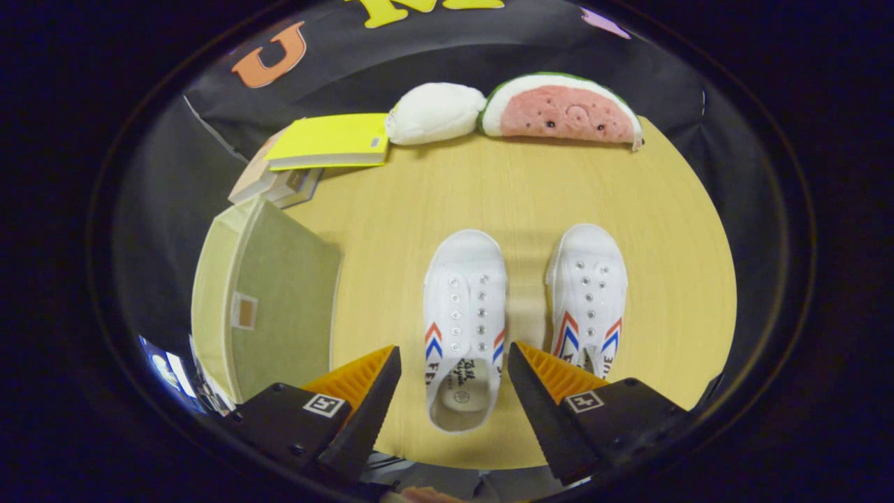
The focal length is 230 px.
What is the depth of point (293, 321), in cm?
20.8
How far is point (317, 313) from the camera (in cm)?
24.8
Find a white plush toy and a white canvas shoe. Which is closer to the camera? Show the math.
White plush toy: at (433, 116), depth ≈ 29.4 cm
White canvas shoe: at (455, 318), depth ≈ 18.4 cm
Compare the depths: 18.4 < 29.4
Answer: white canvas shoe
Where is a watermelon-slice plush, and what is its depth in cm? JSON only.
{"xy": [554, 105], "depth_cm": 23.9}
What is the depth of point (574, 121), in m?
0.252
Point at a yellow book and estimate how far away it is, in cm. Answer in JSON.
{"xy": [330, 140], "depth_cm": 31.9}
